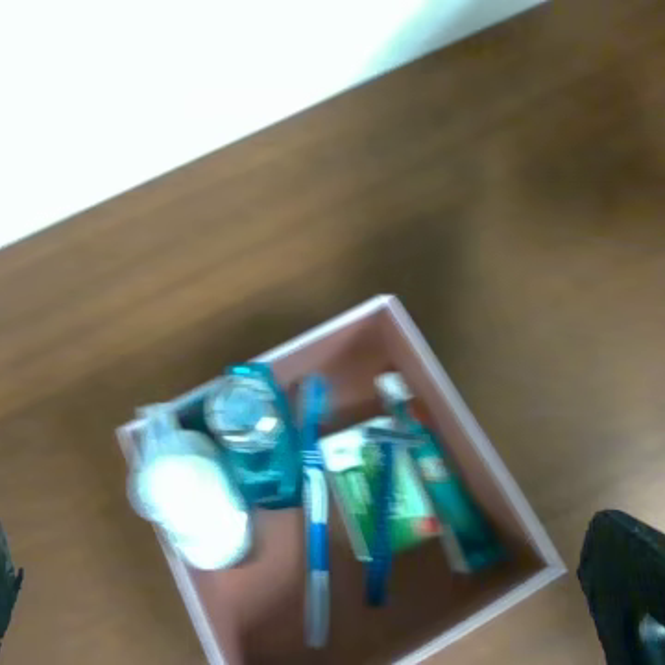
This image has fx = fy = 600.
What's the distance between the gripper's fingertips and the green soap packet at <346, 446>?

about 33.5 centimeters

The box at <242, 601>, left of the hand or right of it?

left

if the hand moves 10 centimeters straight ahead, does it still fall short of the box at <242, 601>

yep

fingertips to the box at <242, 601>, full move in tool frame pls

left 4.3 centimeters, down 27.8 centimeters, forward 22.1 centimeters

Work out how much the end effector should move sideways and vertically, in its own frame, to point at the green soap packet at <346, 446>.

right 3.0 centimeters, down 18.7 centimeters

